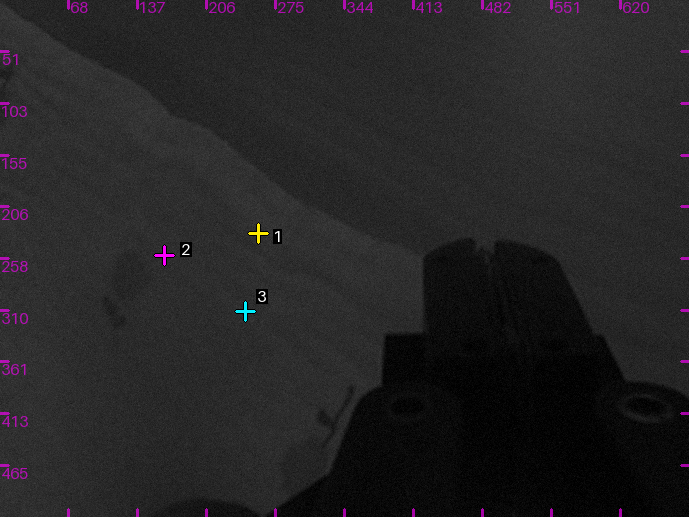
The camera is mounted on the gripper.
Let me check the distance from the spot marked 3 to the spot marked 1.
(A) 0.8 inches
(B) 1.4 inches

A

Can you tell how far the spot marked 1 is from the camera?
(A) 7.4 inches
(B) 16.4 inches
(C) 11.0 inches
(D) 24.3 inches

A

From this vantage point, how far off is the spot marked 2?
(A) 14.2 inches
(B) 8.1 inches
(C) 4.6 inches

B

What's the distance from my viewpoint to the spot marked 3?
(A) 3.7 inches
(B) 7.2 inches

B

